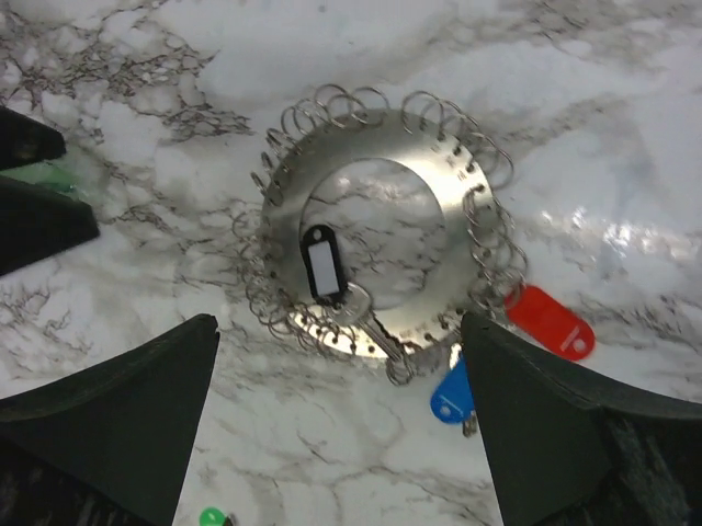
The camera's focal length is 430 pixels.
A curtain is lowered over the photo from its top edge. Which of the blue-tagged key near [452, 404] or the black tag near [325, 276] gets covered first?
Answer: the black tag
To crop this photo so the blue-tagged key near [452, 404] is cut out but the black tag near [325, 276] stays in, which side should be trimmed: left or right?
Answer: right
